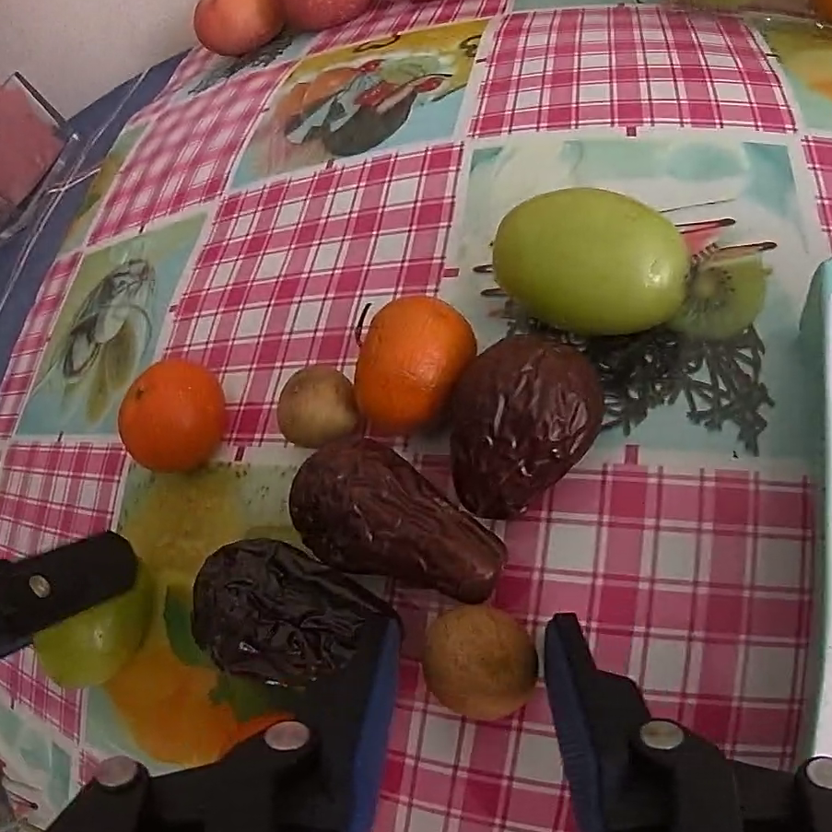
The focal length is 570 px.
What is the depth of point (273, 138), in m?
0.227
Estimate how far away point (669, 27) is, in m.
0.183
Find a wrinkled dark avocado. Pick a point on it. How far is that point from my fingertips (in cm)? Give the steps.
Where the fingertips would meet: at (470, 640), depth: about 12.9 cm
Wrinkled dark avocado: at (363, 506), depth: about 12.5 cm
Forward = object depth - fingertip depth = 12.5 - 12.9 = -0.4 cm
Right of the fingertips: about -2.4 cm
Down from the fingertips: about -3.2 cm
Total distance = sqrt(forward^2 + right^2 + down^2) = sqrt((-0.4)^2 + (-2.4)^2 + (-3.2)^2) = 4.0 cm
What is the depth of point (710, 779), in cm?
6.4
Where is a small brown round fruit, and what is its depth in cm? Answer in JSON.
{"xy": [480, 664], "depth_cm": 11.5}
